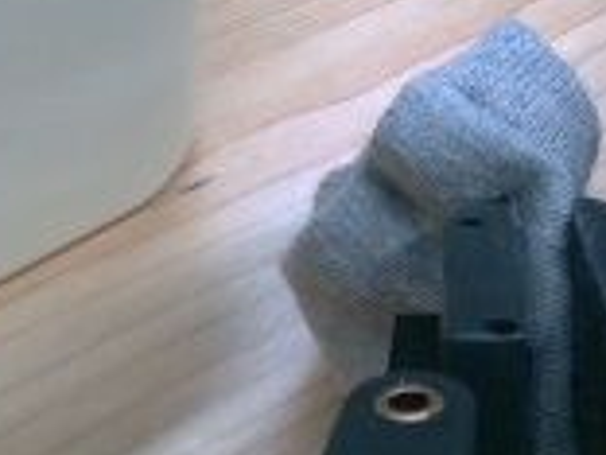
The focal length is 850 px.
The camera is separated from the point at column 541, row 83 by 91 mm.
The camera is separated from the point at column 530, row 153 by 90 mm.
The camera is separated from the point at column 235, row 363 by 156 mm.
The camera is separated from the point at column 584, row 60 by 200 mm.
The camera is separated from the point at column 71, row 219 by 156 mm.
